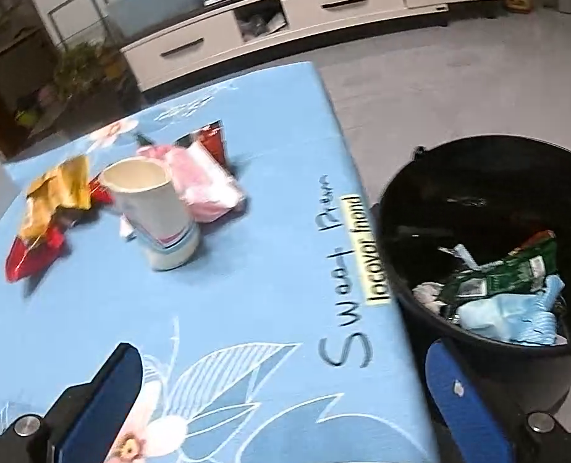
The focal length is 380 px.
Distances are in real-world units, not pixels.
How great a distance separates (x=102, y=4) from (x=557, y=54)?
2.365 meters

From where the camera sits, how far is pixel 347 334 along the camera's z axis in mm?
224

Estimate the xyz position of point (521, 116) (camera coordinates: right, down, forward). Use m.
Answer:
(0.747, -0.368, 1.000)

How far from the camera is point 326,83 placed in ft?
4.834

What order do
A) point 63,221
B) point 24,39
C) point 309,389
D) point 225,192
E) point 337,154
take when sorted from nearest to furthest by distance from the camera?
point 309,389 → point 225,192 → point 337,154 → point 63,221 → point 24,39

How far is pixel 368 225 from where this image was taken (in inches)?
11.21

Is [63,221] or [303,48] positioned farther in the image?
[303,48]

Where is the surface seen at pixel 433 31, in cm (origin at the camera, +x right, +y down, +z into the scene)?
(75.4, -103.2, 165.3)

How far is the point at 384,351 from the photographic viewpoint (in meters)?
0.209

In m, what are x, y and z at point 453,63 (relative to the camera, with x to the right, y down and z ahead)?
(0.689, -0.694, 1.350)

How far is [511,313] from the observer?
276 millimetres

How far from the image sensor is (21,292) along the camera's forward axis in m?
0.359

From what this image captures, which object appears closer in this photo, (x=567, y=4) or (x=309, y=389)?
(x=309, y=389)

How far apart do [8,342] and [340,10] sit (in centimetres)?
187.4

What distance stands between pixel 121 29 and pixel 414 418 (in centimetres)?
211.6

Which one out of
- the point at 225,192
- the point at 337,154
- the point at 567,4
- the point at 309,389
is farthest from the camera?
the point at 567,4

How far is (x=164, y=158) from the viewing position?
1.096ft

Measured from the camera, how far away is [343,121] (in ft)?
4.046

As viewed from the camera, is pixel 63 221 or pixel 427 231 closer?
pixel 427 231

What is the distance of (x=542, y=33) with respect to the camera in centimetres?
144.3

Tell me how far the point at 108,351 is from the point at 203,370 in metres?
0.091

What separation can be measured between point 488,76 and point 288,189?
130.5 centimetres

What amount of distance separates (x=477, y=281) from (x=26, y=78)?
3.928 metres
